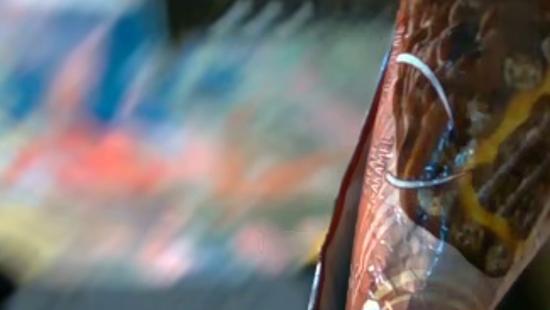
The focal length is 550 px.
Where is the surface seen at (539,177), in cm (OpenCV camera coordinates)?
(3.3, 0.3, 6.5)

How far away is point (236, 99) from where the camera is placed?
0.992 m

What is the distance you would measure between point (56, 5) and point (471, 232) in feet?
3.051

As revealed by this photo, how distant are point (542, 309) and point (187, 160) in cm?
80.1

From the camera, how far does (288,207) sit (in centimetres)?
115.1

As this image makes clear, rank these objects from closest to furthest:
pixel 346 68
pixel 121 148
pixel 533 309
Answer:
1. pixel 533 309
2. pixel 346 68
3. pixel 121 148

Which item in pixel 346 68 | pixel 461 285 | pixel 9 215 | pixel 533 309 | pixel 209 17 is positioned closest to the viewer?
pixel 461 285

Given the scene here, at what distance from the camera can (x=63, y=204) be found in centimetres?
116.9

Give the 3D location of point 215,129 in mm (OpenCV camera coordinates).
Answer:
(-103, -46, 1037)

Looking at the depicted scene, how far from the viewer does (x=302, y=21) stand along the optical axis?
359 millimetres

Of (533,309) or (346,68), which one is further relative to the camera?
(346,68)

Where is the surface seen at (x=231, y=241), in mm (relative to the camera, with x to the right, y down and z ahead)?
(-90, 189, 1221)

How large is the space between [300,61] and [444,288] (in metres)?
0.886

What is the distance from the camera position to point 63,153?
42.68 inches

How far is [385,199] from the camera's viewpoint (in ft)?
0.241

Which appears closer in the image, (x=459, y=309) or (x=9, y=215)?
(x=459, y=309)

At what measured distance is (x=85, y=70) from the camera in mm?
967

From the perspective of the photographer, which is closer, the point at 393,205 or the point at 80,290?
the point at 393,205

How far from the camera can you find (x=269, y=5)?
350 mm

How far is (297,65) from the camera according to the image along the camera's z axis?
0.940 meters

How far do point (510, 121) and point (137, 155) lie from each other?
1058 mm
